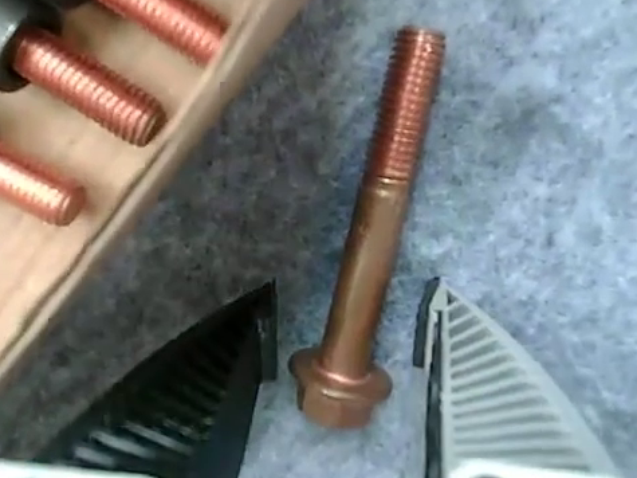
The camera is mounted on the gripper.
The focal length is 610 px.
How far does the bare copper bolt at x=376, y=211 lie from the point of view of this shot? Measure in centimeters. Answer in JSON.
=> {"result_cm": 10.5}
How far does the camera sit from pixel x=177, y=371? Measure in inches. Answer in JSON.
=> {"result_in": 3.9}
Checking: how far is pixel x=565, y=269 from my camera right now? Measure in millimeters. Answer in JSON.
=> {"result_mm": 109}
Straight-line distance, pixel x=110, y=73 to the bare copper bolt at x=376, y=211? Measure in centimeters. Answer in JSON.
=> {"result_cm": 5.1}
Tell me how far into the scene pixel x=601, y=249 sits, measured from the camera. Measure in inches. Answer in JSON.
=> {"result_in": 4.2}
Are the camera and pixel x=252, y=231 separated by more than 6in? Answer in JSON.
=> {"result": false}
